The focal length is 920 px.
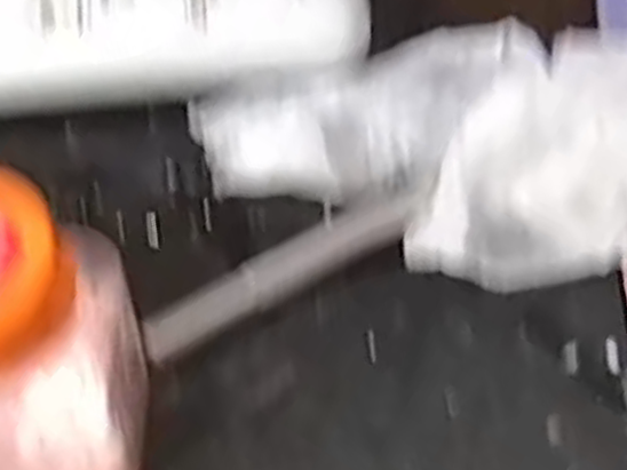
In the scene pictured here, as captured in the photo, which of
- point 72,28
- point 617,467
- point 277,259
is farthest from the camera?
point 72,28

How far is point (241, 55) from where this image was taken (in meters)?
0.246

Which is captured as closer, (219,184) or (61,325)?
(61,325)

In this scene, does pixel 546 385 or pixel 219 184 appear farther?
pixel 219 184

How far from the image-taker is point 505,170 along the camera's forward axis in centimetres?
22.5

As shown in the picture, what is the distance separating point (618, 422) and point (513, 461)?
2.5 centimetres

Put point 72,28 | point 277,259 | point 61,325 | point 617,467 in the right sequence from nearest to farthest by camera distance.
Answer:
point 61,325 < point 617,467 < point 277,259 < point 72,28

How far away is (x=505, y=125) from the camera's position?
0.758 ft

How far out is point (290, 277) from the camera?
21.5 centimetres

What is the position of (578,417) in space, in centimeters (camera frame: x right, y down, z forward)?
(5.7, 4.0, 20.2)

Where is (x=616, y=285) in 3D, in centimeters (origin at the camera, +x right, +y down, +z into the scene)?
(7.0, 1.2, 22.1)

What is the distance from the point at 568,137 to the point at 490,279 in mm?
40

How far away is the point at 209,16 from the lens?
0.247m

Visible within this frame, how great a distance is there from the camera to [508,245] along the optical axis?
0.222 meters

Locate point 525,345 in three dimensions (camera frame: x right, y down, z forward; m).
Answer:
(0.048, 0.025, 0.213)

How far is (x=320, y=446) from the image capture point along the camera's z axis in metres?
0.194

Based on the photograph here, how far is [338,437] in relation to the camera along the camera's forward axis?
0.643ft

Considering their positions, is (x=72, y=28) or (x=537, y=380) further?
(x=72, y=28)

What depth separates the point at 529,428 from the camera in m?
0.201

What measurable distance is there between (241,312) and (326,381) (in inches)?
0.98

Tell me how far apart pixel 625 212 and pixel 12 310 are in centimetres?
14.7

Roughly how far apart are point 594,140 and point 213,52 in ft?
0.320
